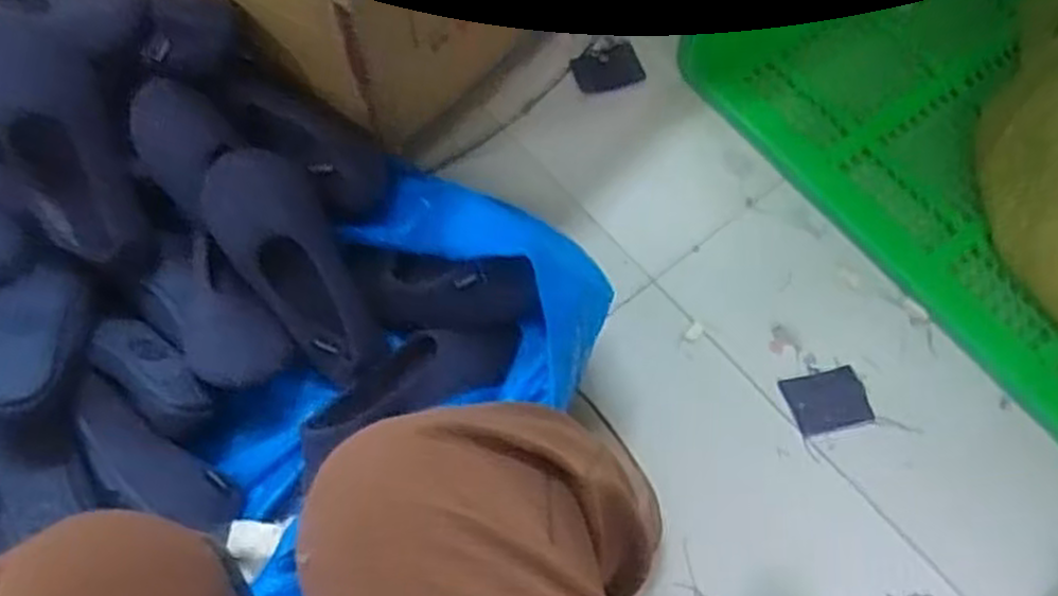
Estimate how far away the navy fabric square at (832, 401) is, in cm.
84.3
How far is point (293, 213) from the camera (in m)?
0.795
